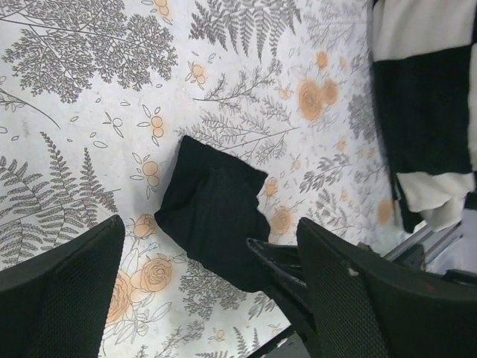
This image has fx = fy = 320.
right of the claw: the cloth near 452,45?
Yes
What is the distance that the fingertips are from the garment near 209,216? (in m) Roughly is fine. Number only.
0.08
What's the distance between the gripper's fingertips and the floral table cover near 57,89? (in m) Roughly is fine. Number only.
0.14
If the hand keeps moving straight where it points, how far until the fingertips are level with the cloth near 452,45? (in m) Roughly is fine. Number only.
0.27
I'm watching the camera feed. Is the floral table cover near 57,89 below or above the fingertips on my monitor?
Above
